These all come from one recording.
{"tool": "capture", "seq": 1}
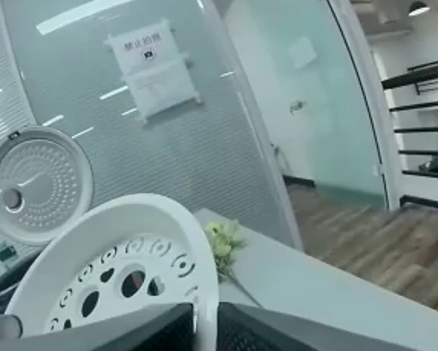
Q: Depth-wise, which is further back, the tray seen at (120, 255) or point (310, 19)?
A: Point (310, 19) lies farther out.
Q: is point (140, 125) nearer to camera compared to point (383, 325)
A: nope
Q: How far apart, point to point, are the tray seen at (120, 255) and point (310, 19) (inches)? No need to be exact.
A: The distance is about 84 inches.
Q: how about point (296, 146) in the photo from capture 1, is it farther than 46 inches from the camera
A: yep
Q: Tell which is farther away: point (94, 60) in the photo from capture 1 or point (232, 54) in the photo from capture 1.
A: Point (232, 54) in the photo from capture 1 is the farther one.
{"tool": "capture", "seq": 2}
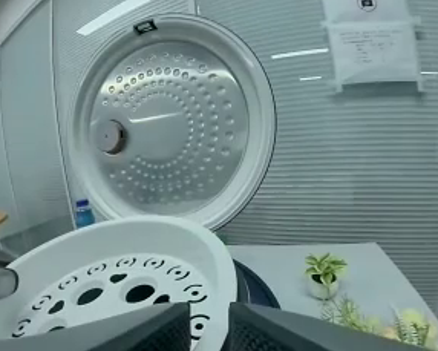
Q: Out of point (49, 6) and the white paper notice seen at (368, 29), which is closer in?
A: The white paper notice seen at (368, 29).
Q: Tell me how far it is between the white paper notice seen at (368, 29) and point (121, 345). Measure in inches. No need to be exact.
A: roughly 41 inches
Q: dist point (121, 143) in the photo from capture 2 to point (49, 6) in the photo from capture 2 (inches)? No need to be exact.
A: Close to 76 inches.
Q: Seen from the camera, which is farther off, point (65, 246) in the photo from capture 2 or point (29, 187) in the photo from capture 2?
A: That would be point (29, 187) in the photo from capture 2.
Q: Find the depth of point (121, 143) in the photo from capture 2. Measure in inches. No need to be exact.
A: I'd estimate 11 inches.
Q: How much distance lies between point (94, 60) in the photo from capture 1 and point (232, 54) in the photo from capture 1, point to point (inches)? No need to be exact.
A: Roughly 29 inches.
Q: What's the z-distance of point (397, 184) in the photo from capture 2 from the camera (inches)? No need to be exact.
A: It's roughly 30 inches from the lens.
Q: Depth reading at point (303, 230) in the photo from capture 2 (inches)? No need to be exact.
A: That's 36 inches.
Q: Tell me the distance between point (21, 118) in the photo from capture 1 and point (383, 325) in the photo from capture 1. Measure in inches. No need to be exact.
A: I'd say 60 inches.
